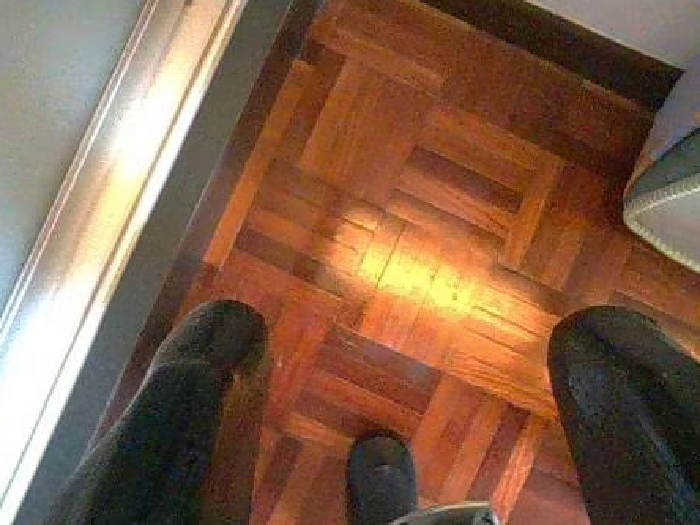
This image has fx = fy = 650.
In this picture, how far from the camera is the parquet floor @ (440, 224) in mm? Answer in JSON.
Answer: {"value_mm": 664}
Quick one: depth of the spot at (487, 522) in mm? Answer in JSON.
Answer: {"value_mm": 374}
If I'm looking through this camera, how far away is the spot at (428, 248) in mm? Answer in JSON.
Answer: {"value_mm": 663}
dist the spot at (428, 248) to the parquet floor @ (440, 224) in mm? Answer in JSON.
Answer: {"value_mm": 28}
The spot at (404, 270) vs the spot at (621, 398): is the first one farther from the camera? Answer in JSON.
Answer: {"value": true}
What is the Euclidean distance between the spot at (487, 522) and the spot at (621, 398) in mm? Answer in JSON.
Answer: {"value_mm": 332}
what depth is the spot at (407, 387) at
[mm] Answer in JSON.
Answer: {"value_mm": 653}
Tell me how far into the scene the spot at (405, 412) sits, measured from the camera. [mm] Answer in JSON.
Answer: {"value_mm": 651}
